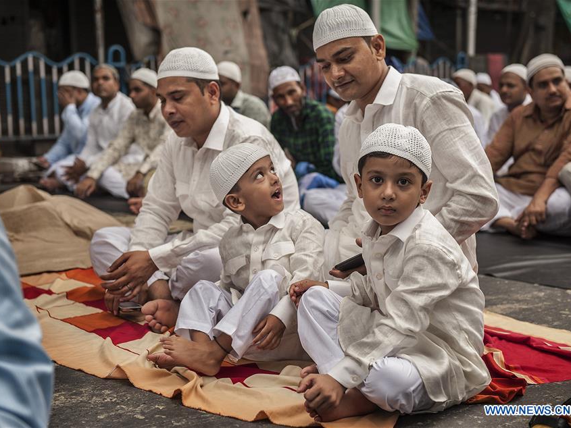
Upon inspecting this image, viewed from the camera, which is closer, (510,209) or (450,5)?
(510,209)

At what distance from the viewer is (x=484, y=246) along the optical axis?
16.6 ft

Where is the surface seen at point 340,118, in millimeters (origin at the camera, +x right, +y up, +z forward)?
(480, 839, 6351)

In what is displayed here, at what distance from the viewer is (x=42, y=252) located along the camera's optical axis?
4.73 meters

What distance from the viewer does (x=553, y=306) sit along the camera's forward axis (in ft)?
11.7

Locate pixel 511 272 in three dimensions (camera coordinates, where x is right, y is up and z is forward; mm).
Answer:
(1338, -347, 4291)

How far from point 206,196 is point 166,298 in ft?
1.71

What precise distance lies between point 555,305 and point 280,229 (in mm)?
1581

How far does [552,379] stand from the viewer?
258 cm

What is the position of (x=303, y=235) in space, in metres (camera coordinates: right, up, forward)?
(0.07, -0.09, 2.88)

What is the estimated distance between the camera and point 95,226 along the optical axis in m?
5.26

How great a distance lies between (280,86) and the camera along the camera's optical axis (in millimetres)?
5988

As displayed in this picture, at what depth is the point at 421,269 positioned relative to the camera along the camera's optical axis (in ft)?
7.07

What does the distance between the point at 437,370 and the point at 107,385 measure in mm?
1205

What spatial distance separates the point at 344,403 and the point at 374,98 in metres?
1.30

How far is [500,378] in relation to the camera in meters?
2.54

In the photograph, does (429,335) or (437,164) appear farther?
(437,164)

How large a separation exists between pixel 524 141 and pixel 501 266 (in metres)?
1.55

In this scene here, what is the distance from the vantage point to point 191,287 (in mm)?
3032

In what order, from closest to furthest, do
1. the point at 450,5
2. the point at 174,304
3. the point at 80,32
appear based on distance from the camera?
the point at 174,304 → the point at 80,32 → the point at 450,5

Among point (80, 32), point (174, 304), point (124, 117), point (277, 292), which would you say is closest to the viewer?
point (277, 292)

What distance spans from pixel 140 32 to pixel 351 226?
24.4ft

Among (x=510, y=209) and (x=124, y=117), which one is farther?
(x=124, y=117)
